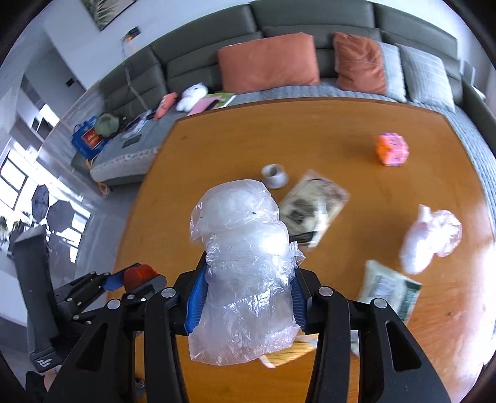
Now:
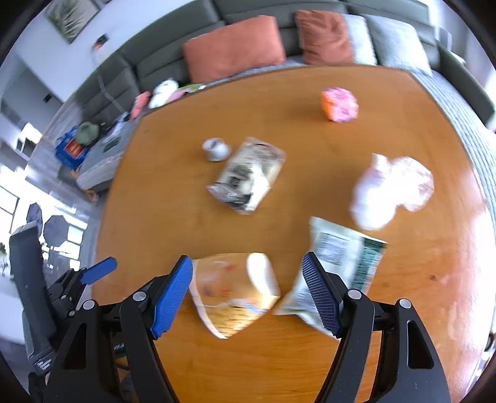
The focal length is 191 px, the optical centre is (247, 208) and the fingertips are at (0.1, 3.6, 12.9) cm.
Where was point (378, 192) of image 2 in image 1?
[424, 243]
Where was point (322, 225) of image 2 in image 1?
[377, 268]
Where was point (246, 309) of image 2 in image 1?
[303, 343]
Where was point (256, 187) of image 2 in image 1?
[320, 225]
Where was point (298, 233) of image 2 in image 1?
[353, 273]
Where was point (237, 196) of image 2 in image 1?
[302, 232]
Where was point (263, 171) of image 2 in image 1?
[327, 210]
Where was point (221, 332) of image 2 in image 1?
[272, 362]
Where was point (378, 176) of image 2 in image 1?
[425, 228]
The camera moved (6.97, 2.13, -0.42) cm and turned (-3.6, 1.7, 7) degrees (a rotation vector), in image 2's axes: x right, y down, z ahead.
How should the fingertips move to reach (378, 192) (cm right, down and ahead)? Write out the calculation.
Match in image 1: (424, 243)
Lens distortion: too large to triangulate
Depth by eye ≈ 15.5 cm
Right of the camera ≈ 12.9 cm
Down from the camera ≈ -1.6 cm
Offset = (right, down, depth) − fingertips = (12.9, -1.6, 15.5) − (0.1, 3.6, 12.9) = (12.8, -5.2, 2.6) cm
Is that point where the fingertips would close? no
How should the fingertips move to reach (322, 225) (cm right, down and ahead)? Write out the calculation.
Match in image 1: (377, 268)
Lens distortion: too large to triangulate
Depth by eye ≈ 18.5 cm
Right of the camera ≈ 7.7 cm
Down from the camera ≈ 1.7 cm
Offset = (right, down, depth) − fingertips = (7.7, 1.7, 18.5) − (0.1, 3.6, 12.9) = (7.6, -1.9, 5.6) cm
Is that point where the fingertips would close? no
